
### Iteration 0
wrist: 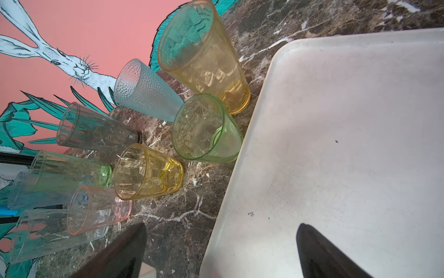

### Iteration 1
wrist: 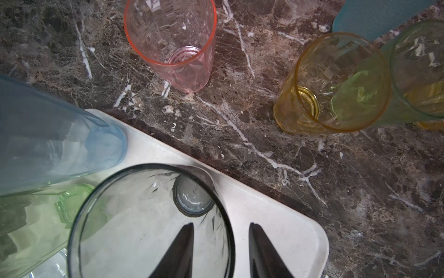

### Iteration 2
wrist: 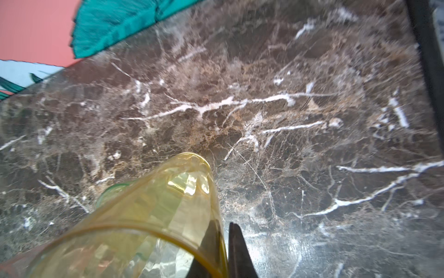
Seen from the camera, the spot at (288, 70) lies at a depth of 21.8 cm.
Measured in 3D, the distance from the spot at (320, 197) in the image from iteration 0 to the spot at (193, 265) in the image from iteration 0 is 21.4 cm.
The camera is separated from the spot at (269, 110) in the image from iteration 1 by 22.7 cm.
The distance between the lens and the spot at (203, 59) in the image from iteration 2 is 23.9 cm.
